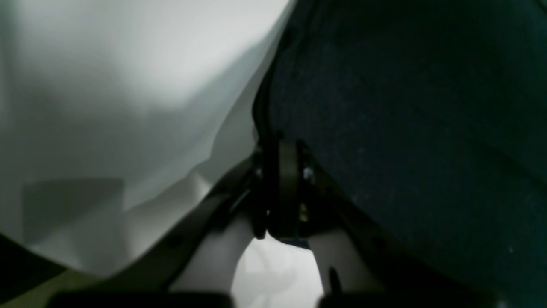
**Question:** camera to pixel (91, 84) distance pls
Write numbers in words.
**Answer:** thirteen centimetres

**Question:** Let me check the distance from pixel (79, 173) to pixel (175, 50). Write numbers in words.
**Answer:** nine centimetres

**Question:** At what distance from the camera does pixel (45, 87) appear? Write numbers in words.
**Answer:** twelve centimetres

